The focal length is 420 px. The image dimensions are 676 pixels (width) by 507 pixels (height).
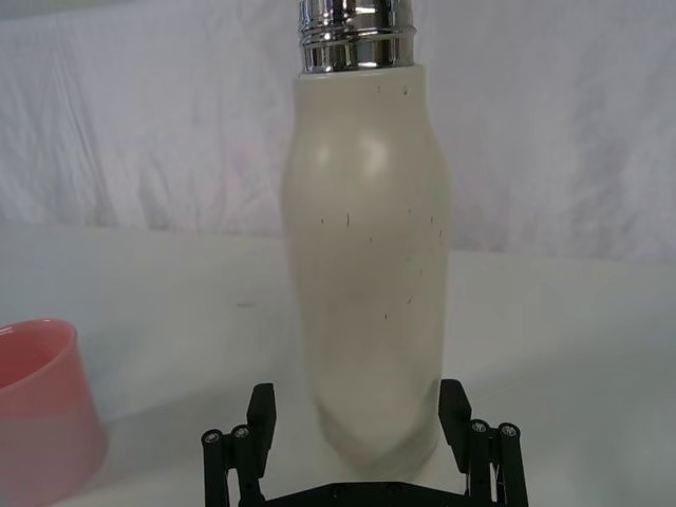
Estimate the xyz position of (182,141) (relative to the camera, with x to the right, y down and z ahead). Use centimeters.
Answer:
(-23.4, -17.5, 60.9)

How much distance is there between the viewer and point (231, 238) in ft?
1.894

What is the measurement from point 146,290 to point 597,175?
51.6cm

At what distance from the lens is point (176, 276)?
479 mm

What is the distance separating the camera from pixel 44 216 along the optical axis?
76.5 cm

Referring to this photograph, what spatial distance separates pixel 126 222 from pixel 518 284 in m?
0.627

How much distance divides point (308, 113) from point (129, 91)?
0.590 metres

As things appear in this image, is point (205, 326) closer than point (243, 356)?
No

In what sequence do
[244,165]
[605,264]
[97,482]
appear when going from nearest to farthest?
[97,482], [605,264], [244,165]

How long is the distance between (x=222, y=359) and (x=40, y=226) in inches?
21.89

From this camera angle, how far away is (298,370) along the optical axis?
315 millimetres

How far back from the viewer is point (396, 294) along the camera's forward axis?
14.4cm

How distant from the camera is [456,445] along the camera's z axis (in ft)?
0.491

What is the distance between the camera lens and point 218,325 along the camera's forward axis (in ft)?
1.242

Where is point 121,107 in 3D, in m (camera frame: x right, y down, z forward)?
(-0.328, -0.229, 0.618)

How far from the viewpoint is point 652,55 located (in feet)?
1.332

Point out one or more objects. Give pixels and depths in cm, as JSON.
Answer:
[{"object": "bottle", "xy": [370, 276], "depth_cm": 14.0}]

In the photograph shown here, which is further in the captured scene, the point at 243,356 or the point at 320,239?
the point at 243,356
